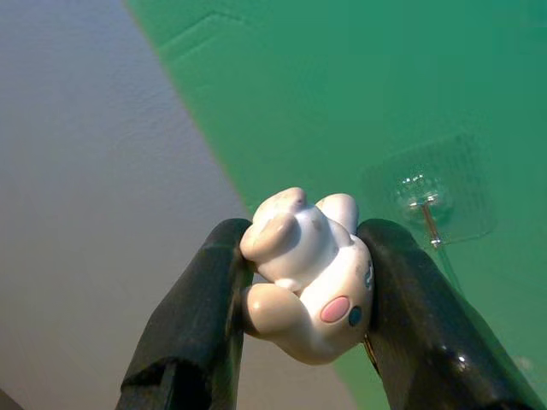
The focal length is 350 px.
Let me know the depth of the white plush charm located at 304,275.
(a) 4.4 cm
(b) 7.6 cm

(b)

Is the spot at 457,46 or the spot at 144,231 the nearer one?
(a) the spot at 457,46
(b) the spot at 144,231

(a)

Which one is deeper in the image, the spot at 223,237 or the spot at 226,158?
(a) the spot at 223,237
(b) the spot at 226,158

(b)

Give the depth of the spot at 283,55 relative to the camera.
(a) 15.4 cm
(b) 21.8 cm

(a)

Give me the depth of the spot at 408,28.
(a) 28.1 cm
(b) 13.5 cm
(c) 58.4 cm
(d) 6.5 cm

(b)

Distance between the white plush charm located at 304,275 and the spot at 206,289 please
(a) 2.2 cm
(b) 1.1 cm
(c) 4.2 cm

(a)

